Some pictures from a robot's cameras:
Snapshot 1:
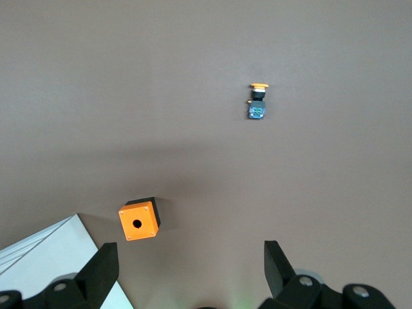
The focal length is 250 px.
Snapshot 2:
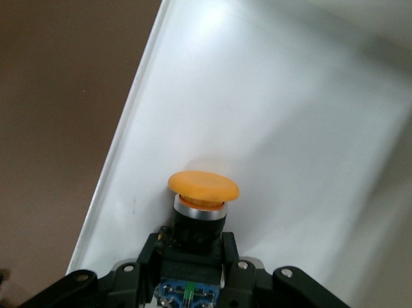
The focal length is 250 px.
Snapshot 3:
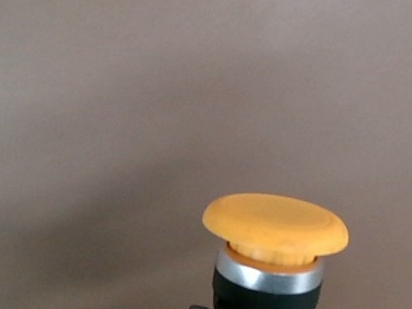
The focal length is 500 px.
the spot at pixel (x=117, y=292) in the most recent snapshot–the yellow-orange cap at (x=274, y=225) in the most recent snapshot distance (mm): 345
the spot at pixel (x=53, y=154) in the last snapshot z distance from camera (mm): 421
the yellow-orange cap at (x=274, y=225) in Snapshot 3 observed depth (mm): 133
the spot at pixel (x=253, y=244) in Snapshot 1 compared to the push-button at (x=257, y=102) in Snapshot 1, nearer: push-button at (x=257, y=102) in Snapshot 1
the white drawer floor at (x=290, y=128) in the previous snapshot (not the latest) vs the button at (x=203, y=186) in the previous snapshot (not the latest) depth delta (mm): 32
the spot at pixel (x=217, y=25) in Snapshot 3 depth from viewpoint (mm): 380
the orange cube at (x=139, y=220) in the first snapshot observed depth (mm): 590
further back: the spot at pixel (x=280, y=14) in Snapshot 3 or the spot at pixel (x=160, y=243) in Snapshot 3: spot at pixel (x=160, y=243) in Snapshot 3
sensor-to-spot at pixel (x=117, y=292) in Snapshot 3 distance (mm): 449
